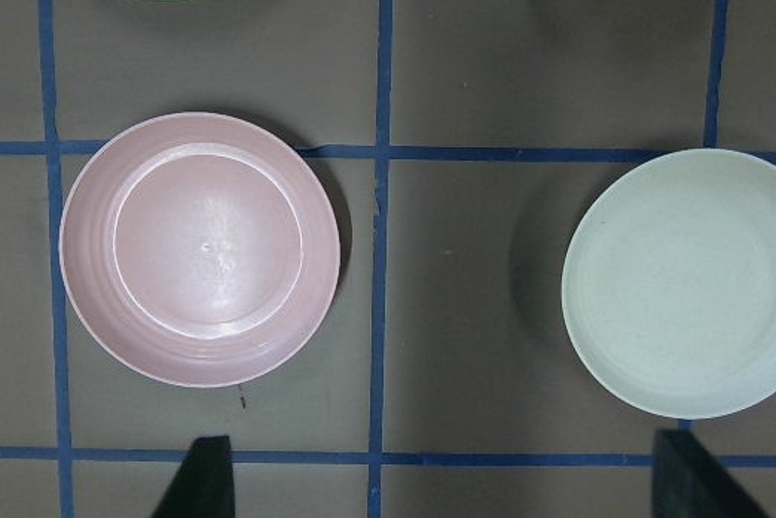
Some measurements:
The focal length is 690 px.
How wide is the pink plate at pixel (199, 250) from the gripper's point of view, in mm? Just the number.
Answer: 200
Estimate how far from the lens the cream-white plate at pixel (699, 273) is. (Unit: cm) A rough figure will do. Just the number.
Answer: 52
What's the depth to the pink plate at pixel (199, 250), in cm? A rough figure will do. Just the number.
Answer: 52
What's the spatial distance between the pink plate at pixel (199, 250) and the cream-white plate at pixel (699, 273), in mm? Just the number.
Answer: 374
